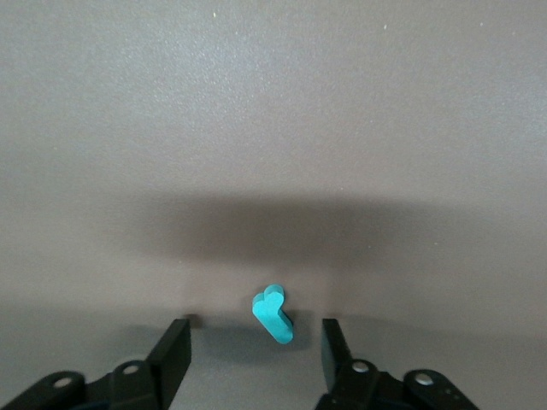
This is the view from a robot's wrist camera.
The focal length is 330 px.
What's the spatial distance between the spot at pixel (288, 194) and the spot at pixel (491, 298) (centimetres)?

About 11.5 cm

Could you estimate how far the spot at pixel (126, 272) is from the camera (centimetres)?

About 15.1 cm

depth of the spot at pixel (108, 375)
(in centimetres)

About 11.9 cm

